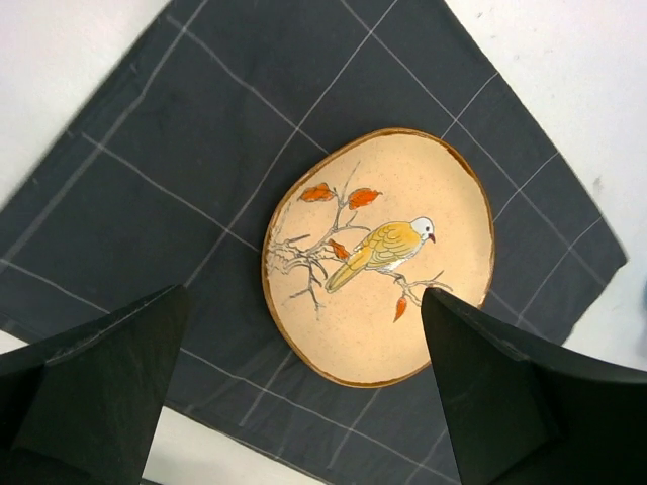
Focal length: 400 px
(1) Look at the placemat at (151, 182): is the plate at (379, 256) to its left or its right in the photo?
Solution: right
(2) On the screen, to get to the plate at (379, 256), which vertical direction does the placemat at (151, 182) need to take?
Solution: down
